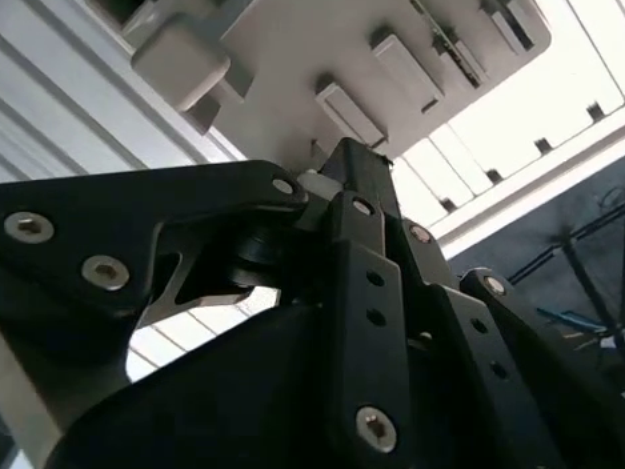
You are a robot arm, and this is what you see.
Input: What's the straight distance from the surface at x=212, y=363 over to the surface at x=97, y=213? A rough figure will do.
Output: It comes to 31 millimetres.
Input: hey which is further back, the surface at x=591, y=383 or the surface at x=353, y=39
Output: That's the surface at x=353, y=39.
Input: I need to know: is the surface at x=216, y=100 nearer the camera than the surface at x=97, y=213 is? (yes/no)
Output: No.
Input: depth of the surface at x=212, y=363
A rough figure will do.
Output: The camera is 75 millimetres from the surface at x=212, y=363.
